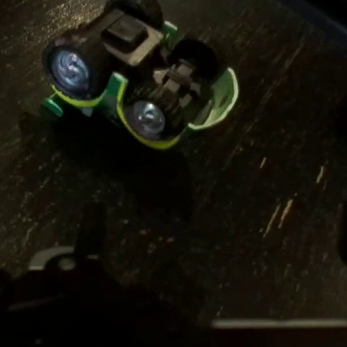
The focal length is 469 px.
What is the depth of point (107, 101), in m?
0.212
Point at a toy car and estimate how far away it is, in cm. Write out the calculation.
Position in the image: (168, 79)
Opposite edges: (74, 29), (188, 133)
Size in the image = sqrt((188 - 74)**2 + (133 - 29)**2) = 154 px
True size ~ 6.8 cm
Depth = focal length * true size / size in the image = 469 * 6.8 / 154 = 20.7 cm
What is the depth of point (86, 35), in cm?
20.5
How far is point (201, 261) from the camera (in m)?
0.209
